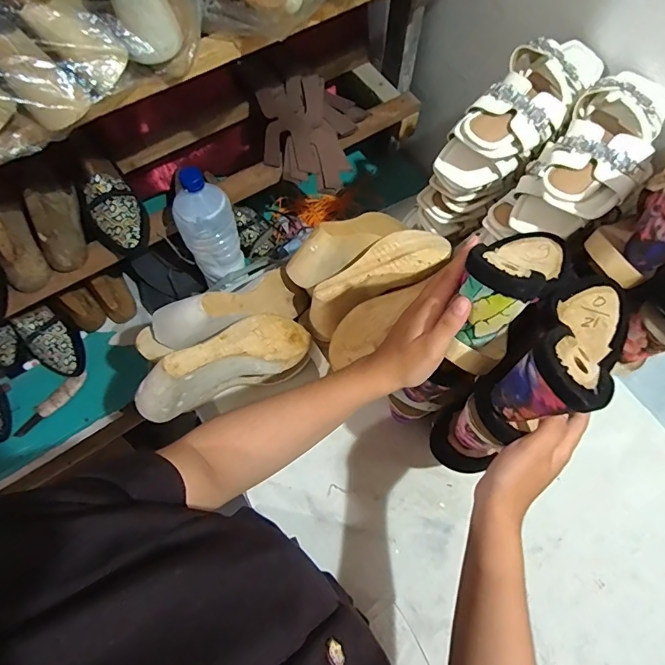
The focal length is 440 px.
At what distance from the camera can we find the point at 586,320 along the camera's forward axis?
455 mm

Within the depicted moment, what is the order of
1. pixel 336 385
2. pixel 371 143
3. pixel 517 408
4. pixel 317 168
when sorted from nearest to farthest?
1. pixel 517 408
2. pixel 336 385
3. pixel 317 168
4. pixel 371 143

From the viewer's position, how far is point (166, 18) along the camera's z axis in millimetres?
449

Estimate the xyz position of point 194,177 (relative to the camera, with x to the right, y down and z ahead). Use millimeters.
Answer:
(-186, -210, 600)

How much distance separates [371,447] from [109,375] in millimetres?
500

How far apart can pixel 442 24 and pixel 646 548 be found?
903 mm

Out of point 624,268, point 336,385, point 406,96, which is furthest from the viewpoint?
point 406,96

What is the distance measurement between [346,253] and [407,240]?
3.42 inches

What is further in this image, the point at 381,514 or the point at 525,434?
the point at 381,514

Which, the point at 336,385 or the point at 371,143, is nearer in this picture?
the point at 336,385

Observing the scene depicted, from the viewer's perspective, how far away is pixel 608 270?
0.478m

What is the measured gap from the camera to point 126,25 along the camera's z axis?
17.22 inches

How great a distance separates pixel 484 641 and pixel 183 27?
0.637m

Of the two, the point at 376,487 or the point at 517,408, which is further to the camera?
the point at 376,487

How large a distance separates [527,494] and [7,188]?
0.901 metres

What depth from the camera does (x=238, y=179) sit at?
0.751 meters

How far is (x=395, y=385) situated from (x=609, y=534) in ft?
1.347

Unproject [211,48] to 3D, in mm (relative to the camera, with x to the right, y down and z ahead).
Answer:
(-142, -335, 522)

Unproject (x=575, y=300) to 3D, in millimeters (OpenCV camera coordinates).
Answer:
(252, -34, 461)

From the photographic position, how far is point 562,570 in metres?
0.556

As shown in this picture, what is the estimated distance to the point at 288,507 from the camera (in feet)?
1.871

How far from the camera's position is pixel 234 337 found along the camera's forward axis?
54.6cm

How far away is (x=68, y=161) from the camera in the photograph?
790 mm
